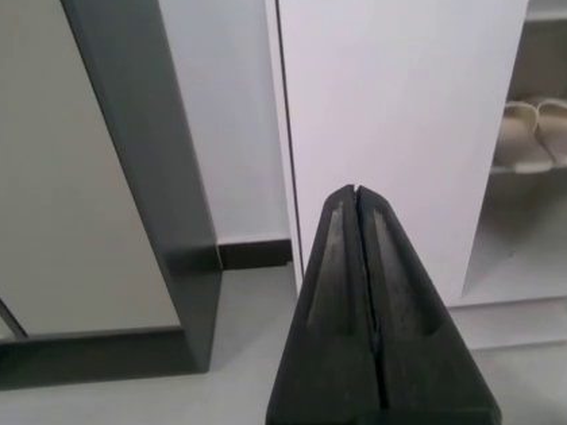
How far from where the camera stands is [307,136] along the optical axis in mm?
568

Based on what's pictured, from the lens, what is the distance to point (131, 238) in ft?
2.184

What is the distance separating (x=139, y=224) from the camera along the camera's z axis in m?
0.649

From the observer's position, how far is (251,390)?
861 mm

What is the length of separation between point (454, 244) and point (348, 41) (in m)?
0.361

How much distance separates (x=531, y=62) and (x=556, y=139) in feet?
0.623

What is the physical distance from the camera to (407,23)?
48.3 centimetres

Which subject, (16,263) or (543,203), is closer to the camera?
(16,263)

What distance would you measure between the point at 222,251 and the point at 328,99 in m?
0.630

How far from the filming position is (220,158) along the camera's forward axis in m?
0.943

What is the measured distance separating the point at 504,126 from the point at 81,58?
2.065ft

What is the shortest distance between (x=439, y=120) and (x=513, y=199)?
0.486 metres

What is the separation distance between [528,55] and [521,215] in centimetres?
31.4

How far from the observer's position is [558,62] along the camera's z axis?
2.605 ft

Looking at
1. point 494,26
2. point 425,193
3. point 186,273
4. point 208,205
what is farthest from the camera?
point 208,205

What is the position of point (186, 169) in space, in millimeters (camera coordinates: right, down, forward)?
(-179, -79, 858)

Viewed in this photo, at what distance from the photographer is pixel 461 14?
476 mm

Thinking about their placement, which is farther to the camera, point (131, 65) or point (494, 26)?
point (131, 65)

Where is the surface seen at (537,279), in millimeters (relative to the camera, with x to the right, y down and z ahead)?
(463, 123, 787)

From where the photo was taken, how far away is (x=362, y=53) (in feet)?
1.651

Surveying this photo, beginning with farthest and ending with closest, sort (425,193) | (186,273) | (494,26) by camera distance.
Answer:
(186,273) → (425,193) → (494,26)

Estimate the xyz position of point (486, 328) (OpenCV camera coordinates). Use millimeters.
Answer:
(402, 231, 864)
